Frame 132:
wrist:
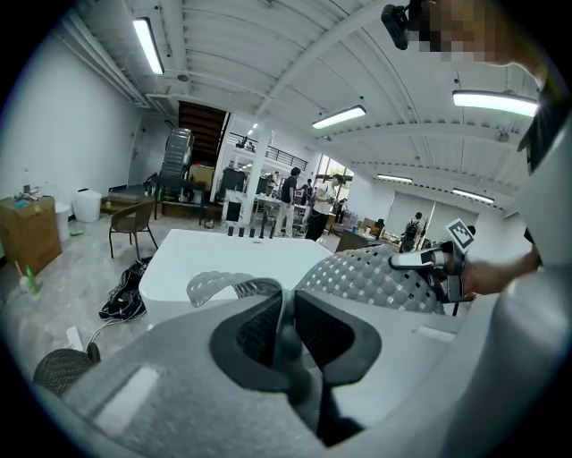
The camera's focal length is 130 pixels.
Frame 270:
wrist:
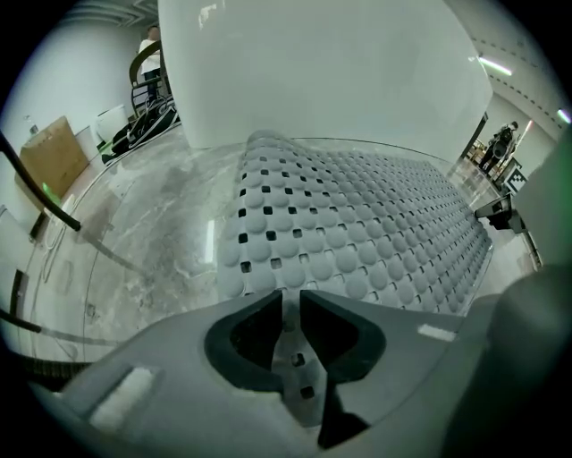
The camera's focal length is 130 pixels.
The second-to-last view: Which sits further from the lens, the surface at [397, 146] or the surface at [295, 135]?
The surface at [295, 135].
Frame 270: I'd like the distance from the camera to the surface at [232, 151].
About 0.8 feet.
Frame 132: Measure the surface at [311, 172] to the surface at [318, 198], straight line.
About 16.1 feet.
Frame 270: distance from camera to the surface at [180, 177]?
About 0.7 feet.
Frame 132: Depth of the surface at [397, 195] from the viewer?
About 15.5 feet.
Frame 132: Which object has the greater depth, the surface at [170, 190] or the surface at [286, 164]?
The surface at [286, 164].
